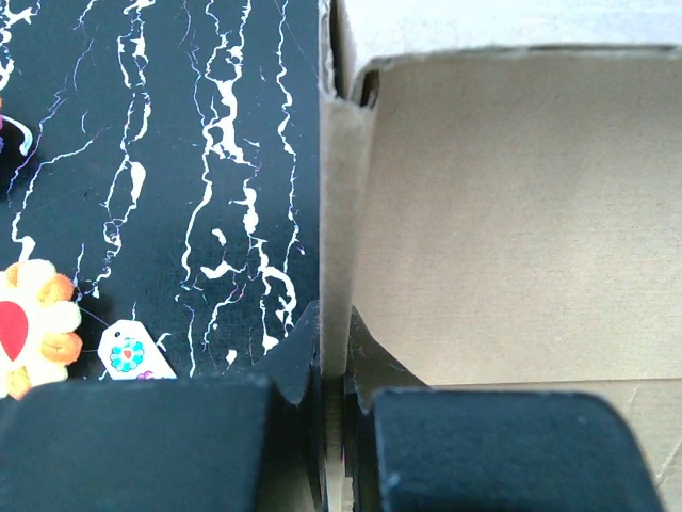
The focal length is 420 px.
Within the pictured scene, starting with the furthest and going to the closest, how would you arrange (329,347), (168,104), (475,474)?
(168,104) > (329,347) > (475,474)

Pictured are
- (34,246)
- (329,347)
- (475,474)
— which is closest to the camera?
(475,474)

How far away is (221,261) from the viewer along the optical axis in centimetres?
23.2

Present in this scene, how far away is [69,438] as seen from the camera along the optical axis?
35 mm

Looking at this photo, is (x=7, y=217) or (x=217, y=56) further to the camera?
(x=217, y=56)

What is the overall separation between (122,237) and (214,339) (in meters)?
0.082

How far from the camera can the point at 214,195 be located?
0.801 feet

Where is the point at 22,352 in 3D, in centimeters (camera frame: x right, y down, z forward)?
(-15.2, 4.4, 19.5)

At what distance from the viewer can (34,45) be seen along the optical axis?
0.909ft

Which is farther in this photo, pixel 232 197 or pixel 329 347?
pixel 232 197

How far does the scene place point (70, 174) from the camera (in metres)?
0.247

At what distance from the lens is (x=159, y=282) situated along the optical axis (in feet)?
0.747

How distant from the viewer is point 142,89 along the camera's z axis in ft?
0.876

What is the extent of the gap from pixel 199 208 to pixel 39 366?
0.364 feet

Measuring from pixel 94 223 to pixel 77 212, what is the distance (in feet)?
0.043

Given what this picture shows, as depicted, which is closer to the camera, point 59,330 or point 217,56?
point 59,330

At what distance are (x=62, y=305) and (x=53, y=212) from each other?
0.235 feet

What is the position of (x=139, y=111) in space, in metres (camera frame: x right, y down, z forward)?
(-0.129, -0.094, 0.262)

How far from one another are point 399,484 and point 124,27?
0.344 meters

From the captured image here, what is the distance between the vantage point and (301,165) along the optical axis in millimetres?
251

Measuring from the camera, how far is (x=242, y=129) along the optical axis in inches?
10.17

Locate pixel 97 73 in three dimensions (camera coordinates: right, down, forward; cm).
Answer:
(-16.1, -12.3, 27.1)

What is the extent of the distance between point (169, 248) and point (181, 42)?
148 mm
